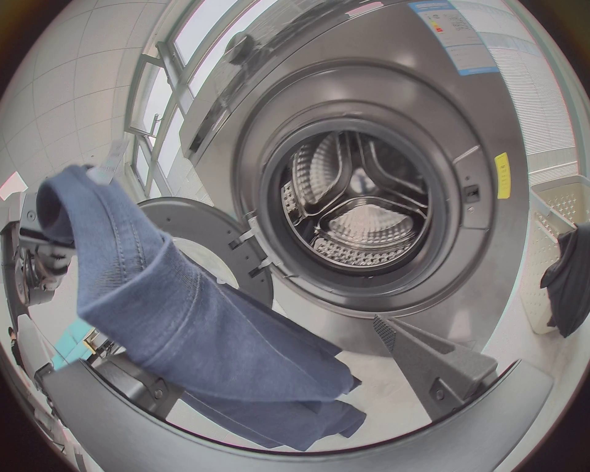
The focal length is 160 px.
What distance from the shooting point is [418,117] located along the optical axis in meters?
0.125

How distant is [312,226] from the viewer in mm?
610

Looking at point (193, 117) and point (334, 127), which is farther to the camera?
point (193, 117)

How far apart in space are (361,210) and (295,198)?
25.1 centimetres

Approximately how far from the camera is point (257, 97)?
19.1cm

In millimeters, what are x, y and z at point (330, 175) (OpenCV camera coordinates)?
(114, -199, 498)

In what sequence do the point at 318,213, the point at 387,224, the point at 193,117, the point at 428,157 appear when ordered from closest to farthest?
the point at 428,157 < the point at 193,117 < the point at 387,224 < the point at 318,213

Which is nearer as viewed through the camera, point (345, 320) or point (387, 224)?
point (345, 320)

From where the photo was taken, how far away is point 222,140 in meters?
0.262

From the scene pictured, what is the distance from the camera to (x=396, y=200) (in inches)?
16.92

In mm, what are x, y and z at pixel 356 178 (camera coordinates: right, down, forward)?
(186, -173, 452)

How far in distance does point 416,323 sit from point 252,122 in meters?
0.490

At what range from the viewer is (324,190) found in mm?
541

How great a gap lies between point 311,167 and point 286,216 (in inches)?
9.93

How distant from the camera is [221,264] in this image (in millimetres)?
316

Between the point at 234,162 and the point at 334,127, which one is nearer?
the point at 334,127

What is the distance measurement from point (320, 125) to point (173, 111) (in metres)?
2.141

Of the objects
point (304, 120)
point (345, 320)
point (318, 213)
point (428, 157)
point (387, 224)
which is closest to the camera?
point (428, 157)

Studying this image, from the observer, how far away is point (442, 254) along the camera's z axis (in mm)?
181

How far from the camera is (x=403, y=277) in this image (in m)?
0.233

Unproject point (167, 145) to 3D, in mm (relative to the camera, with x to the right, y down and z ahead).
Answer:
(-1699, -1204, 1584)

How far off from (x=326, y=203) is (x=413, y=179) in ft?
0.969

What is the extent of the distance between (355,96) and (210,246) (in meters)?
0.348
